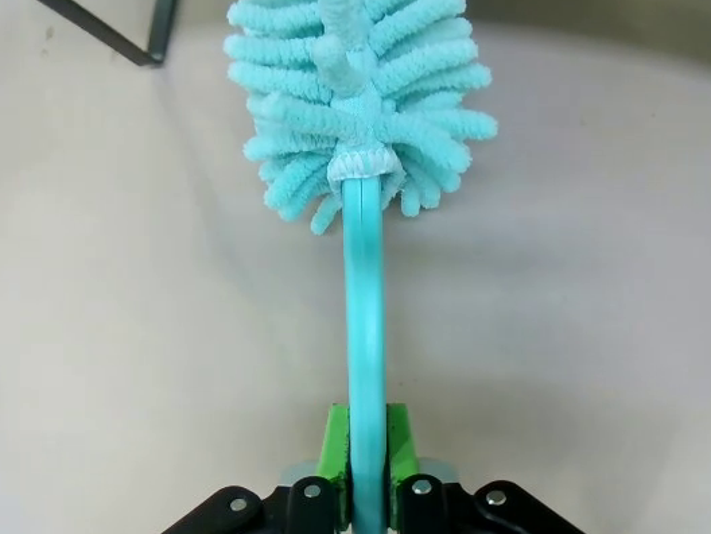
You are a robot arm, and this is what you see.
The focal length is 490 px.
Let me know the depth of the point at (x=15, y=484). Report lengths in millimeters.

~251 millimeters.

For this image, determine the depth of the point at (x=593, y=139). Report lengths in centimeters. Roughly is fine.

~18 centimeters.

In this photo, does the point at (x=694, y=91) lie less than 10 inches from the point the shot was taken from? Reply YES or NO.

YES.

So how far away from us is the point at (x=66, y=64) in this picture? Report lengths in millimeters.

~237 millimeters.

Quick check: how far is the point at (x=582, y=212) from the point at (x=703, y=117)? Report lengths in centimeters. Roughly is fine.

~7 centimeters.

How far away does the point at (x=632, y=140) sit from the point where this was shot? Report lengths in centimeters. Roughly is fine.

~17 centimeters.

